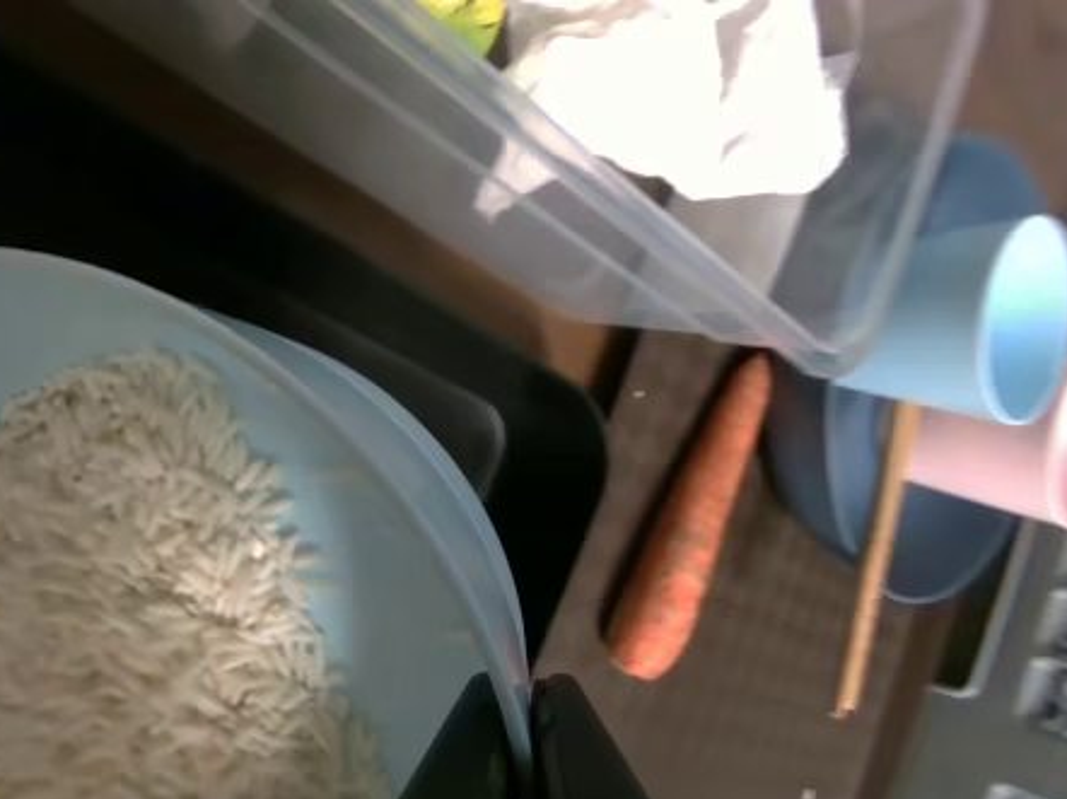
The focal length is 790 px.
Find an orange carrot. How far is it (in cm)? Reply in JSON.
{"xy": [669, 580], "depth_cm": 27.8}
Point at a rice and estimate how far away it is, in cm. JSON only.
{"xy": [97, 715], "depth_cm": 11.3}
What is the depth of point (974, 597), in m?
0.45
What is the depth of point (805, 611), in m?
0.38
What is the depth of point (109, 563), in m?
0.11
